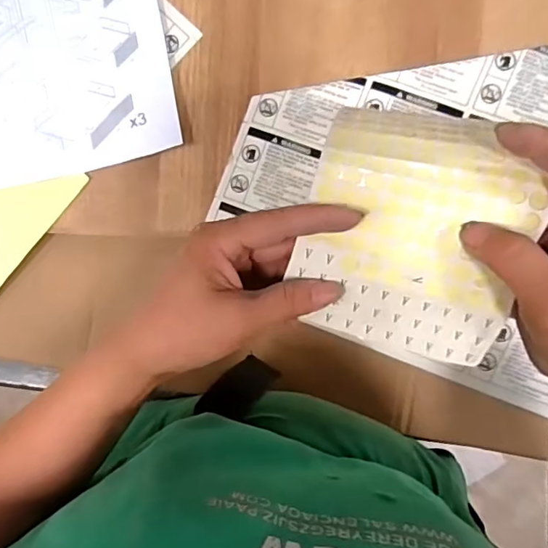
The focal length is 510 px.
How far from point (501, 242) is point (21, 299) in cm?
39.6

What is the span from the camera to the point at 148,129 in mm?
444

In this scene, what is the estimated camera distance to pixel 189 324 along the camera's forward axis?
0.880 ft

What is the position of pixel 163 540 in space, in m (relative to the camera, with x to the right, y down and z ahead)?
(-0.047, 0.111, 0.203)

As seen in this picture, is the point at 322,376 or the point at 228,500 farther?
the point at 322,376

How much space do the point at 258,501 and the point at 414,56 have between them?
1.280ft

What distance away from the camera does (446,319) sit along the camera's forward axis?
31.0cm

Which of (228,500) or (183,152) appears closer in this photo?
(228,500)

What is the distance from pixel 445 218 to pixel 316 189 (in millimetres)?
71

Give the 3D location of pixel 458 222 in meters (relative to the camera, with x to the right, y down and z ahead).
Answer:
(0.097, -0.027, 0.300)

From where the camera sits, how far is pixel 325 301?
0.299 meters

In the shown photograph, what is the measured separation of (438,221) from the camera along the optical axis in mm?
298

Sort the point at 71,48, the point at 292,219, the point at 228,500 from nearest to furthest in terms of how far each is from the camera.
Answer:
1. the point at 228,500
2. the point at 292,219
3. the point at 71,48

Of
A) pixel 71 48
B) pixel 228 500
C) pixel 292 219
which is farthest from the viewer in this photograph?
pixel 71 48

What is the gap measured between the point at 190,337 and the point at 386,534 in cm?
12.9

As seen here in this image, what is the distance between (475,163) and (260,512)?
217mm

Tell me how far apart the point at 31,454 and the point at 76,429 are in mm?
28

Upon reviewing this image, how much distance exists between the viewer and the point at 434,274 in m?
0.302

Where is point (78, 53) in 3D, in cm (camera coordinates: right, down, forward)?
(-17.8, -19.7, 44.5)

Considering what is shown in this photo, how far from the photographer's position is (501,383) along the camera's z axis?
47.1cm

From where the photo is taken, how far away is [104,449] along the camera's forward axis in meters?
0.293

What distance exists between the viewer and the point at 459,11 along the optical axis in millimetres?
466
